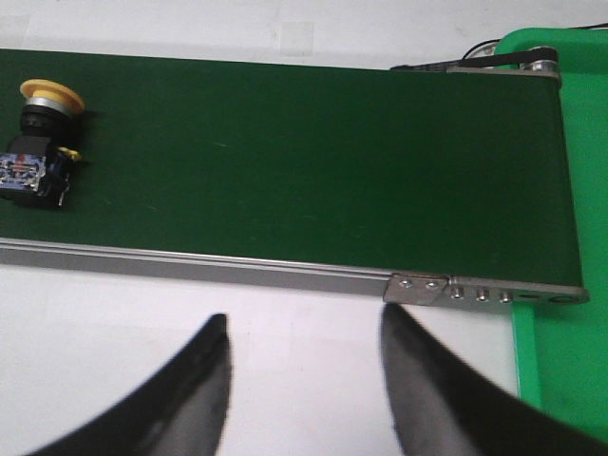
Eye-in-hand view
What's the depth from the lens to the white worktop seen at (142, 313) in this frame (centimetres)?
34.9 cm.

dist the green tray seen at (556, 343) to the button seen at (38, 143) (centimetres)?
36.8 cm.

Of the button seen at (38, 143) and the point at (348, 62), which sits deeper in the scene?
The point at (348, 62).

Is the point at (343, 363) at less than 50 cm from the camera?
Yes.

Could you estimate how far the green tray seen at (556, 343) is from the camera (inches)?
12.9 in.

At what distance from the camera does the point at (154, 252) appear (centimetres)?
29.6 cm.

